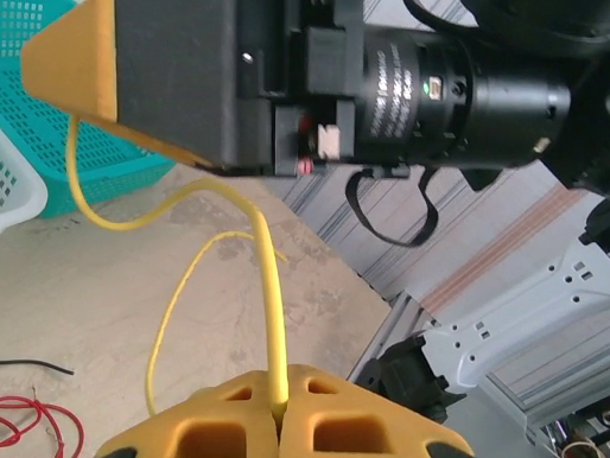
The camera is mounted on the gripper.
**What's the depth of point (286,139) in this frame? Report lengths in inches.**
5.5 inches.

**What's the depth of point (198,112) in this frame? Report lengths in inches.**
4.9 inches.

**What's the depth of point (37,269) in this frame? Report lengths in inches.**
18.5 inches.

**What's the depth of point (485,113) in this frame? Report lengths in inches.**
6.9 inches.

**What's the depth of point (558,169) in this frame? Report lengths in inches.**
8.4 inches.

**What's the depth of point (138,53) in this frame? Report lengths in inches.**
4.7 inches.

